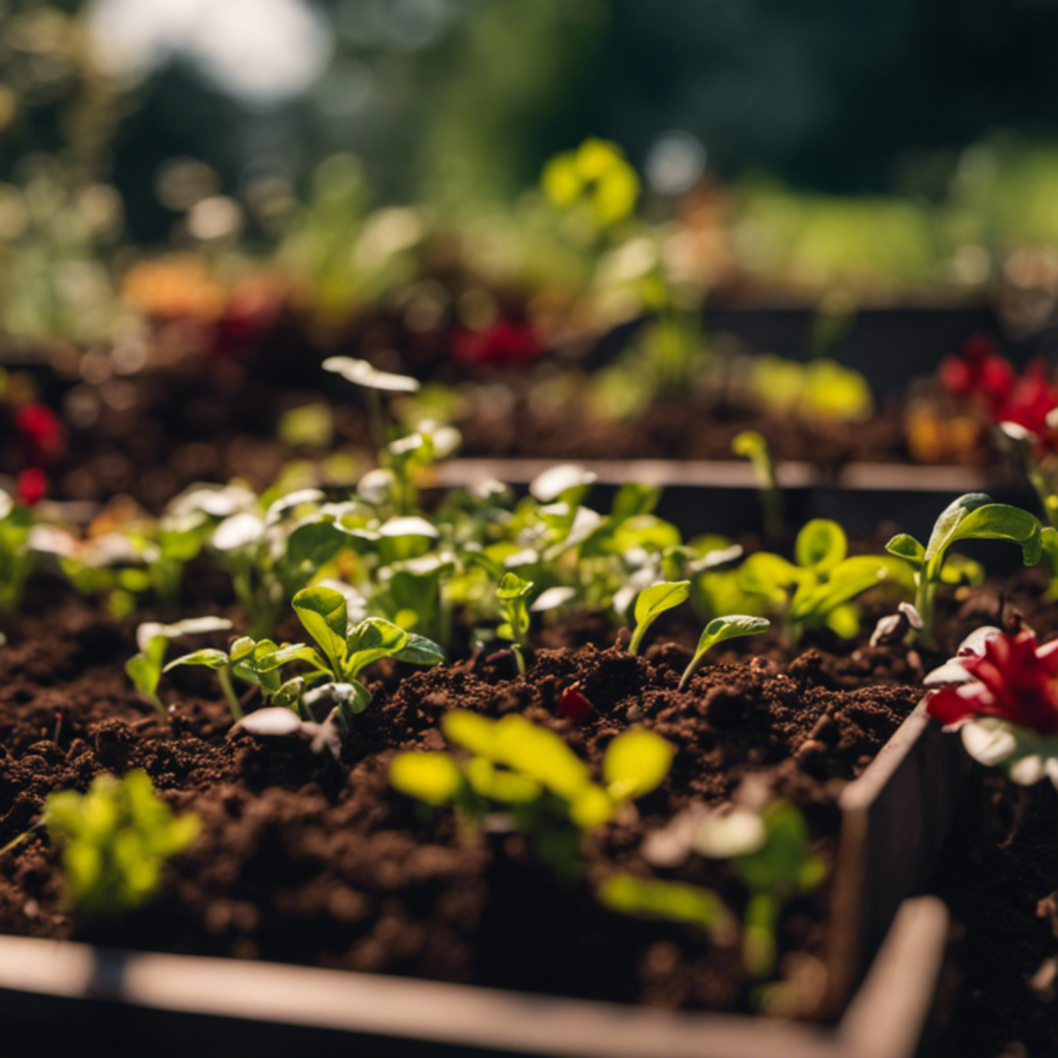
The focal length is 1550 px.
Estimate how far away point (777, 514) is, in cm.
70.2
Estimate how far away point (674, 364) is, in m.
0.979
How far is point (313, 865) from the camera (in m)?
0.440
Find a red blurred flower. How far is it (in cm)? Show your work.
Location: (498, 345)
Edge pixels: (452, 347), (540, 342)
Span in pixels = sqrt((540 - 452)^2 + (347 - 342)^2) = 88 px
Real span ≈ 6.0 cm
Depth = focal length * real span / span in pixels = 1550 * 6.0 / 88 = 105.7 cm
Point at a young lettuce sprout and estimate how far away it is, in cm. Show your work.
Location: (533, 779)
Edge pixels: (390, 768), (655, 787)
Span in pixels = sqrt((655 - 390)^2 + (787 - 768)^2) = 266 px
Real span ≈ 6.9 cm
Depth = focal length * real span / span in pixels = 1550 * 6.9 / 266 = 40.2 cm
